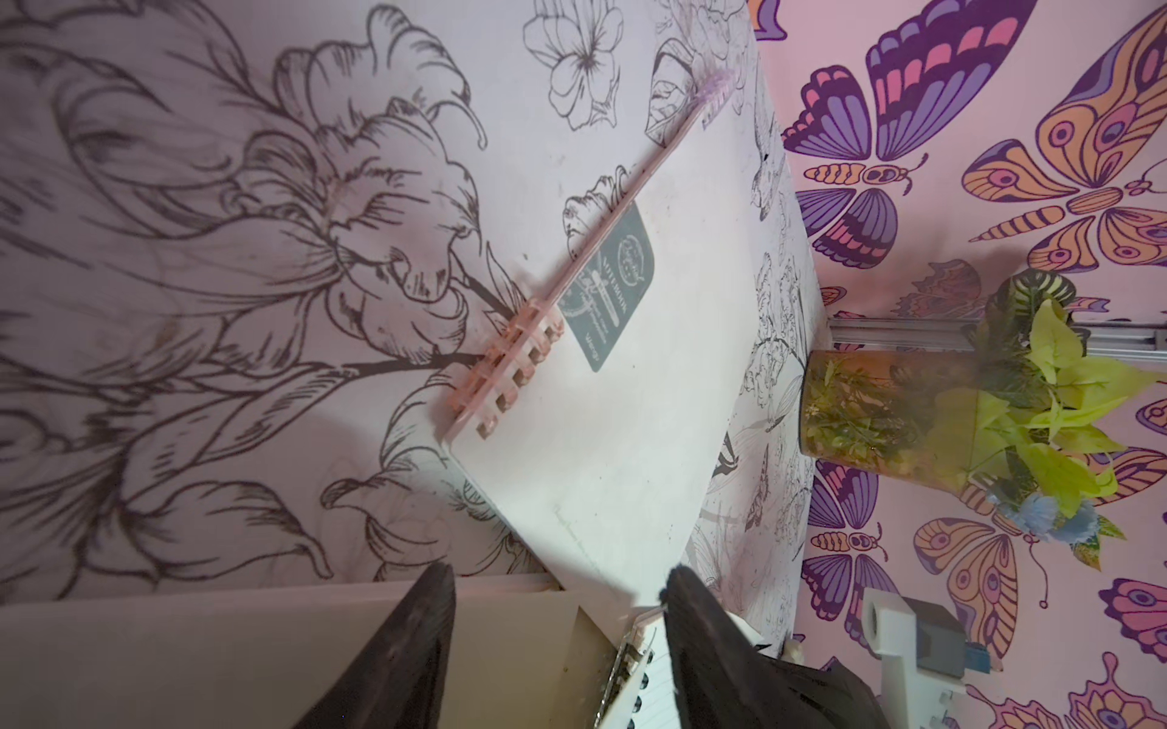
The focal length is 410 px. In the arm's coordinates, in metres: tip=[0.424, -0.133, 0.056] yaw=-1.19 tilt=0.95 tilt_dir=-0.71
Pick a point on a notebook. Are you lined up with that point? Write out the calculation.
Notebook: pixel (589, 459)
Where the gripper would land, going straight down: (452, 530)
Gap right in the picture ≈ 0.056 m
Gap up in the picture ≈ 0.008 m
Picture right, in the arm's axes = (cos(yaw), sin(yaw)) = (cos(-1.19), sin(-1.19)) = (0.372, -0.928)
Picture up, in the arm's axes = (-sin(yaw), cos(yaw)) = (0.928, 0.372)
Move = gap right × picture right + gap up × picture up = 0.056 × (0.372, -0.928) + 0.008 × (0.928, 0.372) = (0.028, -0.049) m
Target = tip + move = (0.424, -0.133) + (0.028, -0.049) = (0.452, -0.182) m
Length of the move = √(0.028² + (-0.049)²) = 0.056 m
Lined up (within 0.02 m)? 0.056 ≥ 0.02, so no
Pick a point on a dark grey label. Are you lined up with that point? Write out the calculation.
Dark grey label: pixel (605, 292)
Where the gripper would land, going straight down: (452, 530)
Gap right in the picture ≈ 0.064 m
Gap up in the picture ≈ 0.068 m
Picture right, in the arm's axes = (cos(yaw), sin(yaw)) = (cos(-1.19), sin(-1.19)) = (0.372, -0.928)
Picture up, in the arm's axes = (-sin(yaw), cos(yaw)) = (0.928, 0.372)
Move = gap right × picture right + gap up × picture up = 0.064 × (0.372, -0.928) + 0.068 × (0.928, 0.372) = (0.087, -0.034) m
Target = tip + move = (0.424, -0.133) + (0.087, -0.034) = (0.511, -0.167) m
Length of the move = √(0.087² + (-0.034)²) = 0.093 m
Lined up (within 0.02 m)? 0.093 ≥ 0.02, so no
